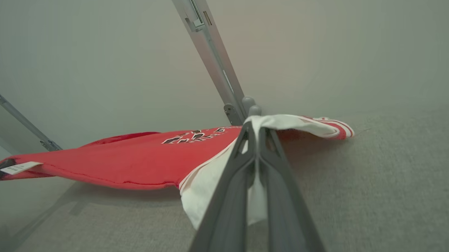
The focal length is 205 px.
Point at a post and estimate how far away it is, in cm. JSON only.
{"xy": [203, 40], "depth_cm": 53.1}
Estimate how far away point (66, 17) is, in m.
0.552
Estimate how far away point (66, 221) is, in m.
0.286
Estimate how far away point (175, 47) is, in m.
0.550
